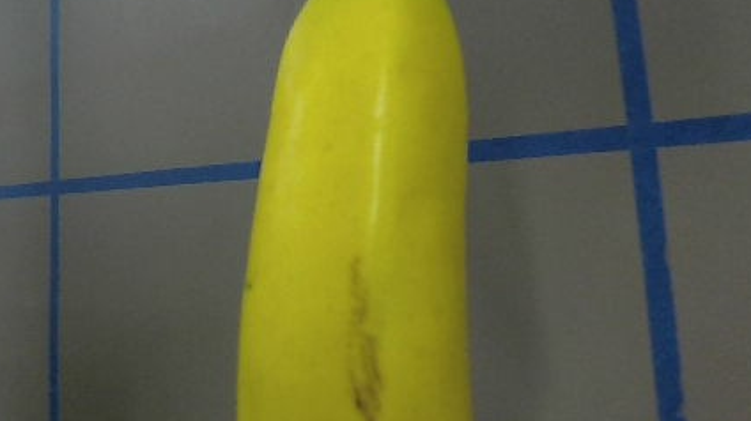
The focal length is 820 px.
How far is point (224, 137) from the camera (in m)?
0.47
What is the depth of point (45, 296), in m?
0.57
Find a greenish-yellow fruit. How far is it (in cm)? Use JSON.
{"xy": [355, 365], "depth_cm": 13.8}
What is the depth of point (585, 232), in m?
0.33
